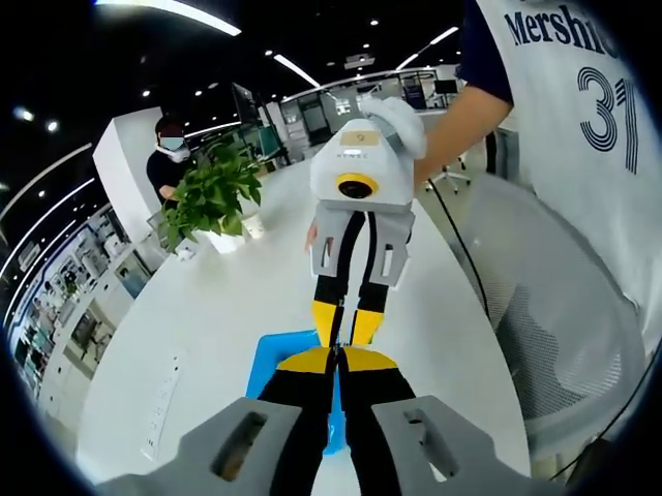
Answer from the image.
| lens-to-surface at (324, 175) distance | 13.4 centimetres |
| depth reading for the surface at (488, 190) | 29.7 centimetres |
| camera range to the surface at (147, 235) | 211.3 centimetres |
